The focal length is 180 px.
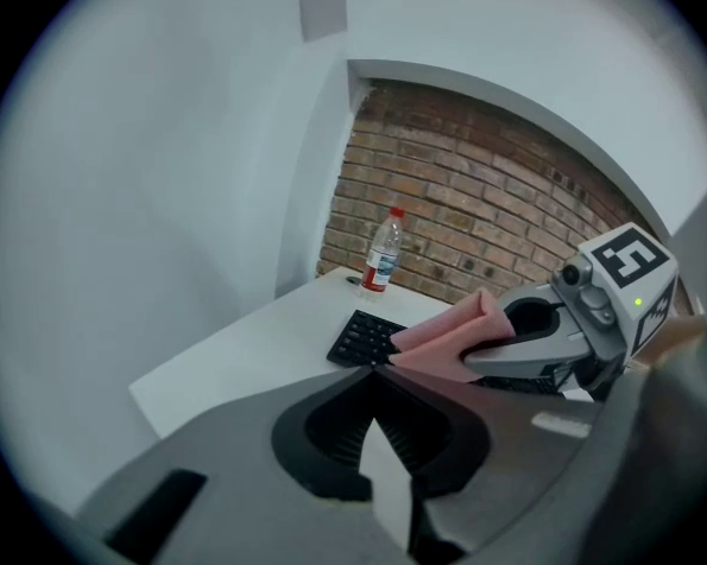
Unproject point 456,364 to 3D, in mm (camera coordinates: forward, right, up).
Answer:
(131, 88, -72)

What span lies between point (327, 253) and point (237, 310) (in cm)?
35.5

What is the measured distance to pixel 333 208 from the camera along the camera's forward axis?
1.975 ft

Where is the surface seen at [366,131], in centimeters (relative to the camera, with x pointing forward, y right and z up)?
(49.8, 3.5, 51.5)

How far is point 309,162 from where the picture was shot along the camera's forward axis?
1.449 feet

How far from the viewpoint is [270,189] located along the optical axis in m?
0.40

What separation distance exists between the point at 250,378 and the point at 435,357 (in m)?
0.19

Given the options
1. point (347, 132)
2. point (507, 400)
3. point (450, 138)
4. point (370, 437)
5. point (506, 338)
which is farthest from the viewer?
point (347, 132)

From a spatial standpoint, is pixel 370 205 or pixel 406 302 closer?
pixel 406 302

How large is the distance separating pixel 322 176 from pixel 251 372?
55.8cm

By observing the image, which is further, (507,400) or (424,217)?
(424,217)

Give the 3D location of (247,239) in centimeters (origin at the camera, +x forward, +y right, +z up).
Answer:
(42.0, -27.1, 11.0)

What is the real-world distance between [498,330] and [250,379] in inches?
9.66

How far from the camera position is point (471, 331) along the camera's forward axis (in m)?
0.11

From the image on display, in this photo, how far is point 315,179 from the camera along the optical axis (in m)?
0.50

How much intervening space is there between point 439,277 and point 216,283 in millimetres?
645

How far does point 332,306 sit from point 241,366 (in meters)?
0.21

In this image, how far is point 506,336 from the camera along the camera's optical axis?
0.11 metres

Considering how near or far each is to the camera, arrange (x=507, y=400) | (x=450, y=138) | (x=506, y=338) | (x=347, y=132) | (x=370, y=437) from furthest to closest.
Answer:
(x=347, y=132) → (x=450, y=138) → (x=370, y=437) → (x=506, y=338) → (x=507, y=400)

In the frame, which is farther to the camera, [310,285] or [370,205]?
[370,205]

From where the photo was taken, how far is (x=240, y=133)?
291mm

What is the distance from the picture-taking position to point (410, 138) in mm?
464

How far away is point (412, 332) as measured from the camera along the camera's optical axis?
5.32 inches
